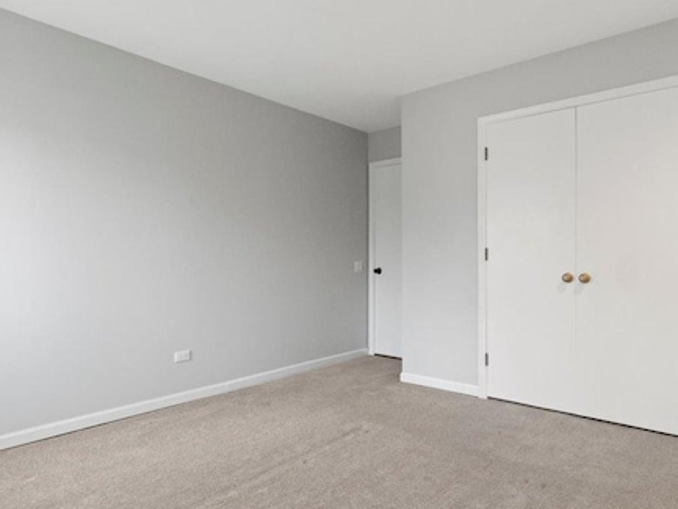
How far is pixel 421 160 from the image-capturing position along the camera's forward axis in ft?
13.5

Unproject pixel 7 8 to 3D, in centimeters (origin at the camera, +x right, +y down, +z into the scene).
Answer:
(-198, -146, 278)

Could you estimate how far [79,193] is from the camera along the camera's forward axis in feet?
10.2

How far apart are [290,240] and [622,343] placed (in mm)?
2891

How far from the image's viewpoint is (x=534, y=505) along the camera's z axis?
2078 millimetres

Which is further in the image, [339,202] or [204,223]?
[339,202]

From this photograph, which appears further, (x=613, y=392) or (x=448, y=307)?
(x=448, y=307)

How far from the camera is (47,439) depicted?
2.88 m

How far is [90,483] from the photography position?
7.59 feet

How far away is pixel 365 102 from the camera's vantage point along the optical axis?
4.45m

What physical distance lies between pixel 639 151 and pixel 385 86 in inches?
78.8

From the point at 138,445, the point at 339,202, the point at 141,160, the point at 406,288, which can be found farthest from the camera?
the point at 339,202

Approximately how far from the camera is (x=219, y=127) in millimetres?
3965

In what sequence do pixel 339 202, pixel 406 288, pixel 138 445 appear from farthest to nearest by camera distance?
pixel 339 202
pixel 406 288
pixel 138 445

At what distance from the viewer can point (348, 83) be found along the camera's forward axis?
396 centimetres

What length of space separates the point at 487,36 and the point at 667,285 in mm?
1979

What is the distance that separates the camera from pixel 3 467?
248 centimetres

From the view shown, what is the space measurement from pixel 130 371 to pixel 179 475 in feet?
3.93

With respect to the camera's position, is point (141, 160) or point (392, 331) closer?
point (141, 160)

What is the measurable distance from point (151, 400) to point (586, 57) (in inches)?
157

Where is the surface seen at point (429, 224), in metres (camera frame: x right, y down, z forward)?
(0.80, -0.25, 4.06)

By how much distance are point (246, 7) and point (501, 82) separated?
2020 millimetres

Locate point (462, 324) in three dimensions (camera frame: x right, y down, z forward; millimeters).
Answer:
(1032, 593, 3847)
